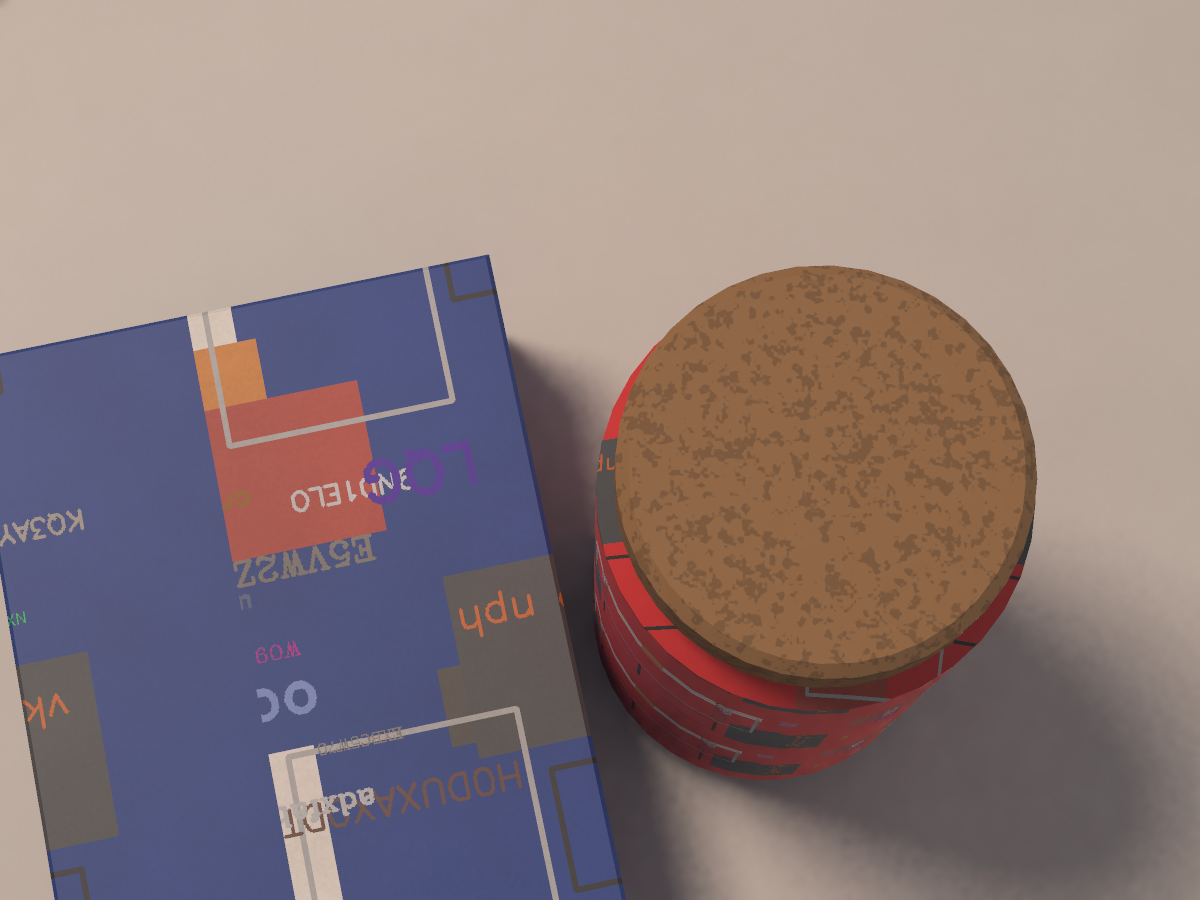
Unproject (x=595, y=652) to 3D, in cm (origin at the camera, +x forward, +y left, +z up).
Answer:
(53.8, 0.1, -4.2)

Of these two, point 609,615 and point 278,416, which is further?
point 278,416

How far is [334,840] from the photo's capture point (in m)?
0.470

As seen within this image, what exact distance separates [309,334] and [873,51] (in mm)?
152

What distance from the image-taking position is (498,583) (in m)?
0.480

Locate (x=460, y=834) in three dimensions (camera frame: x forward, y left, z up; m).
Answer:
(0.470, 0.025, -0.070)

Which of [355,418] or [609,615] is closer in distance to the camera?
[609,615]

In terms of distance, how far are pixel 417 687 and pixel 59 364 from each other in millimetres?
92

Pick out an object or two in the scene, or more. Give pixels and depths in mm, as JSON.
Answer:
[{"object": "jar", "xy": [805, 517], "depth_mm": 390}]

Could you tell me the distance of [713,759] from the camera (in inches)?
19.85

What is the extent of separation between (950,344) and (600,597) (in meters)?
0.097

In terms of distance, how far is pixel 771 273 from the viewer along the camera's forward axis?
39.9 centimetres

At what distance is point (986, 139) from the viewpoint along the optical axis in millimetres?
562

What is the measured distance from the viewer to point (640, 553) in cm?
38.9

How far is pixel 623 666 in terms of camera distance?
478 millimetres

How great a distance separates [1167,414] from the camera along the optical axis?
0.549m

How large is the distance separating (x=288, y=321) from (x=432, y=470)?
40 millimetres

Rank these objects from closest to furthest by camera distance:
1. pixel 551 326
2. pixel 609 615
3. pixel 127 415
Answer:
pixel 609 615
pixel 127 415
pixel 551 326
